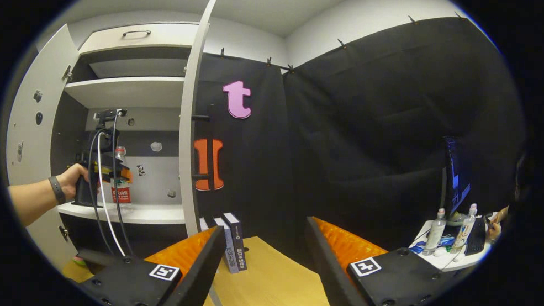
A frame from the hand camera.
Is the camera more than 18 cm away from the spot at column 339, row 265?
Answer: No.
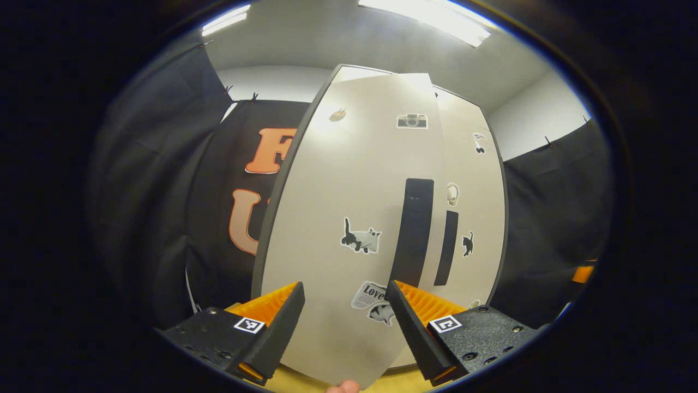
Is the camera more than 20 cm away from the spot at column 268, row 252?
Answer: Yes.
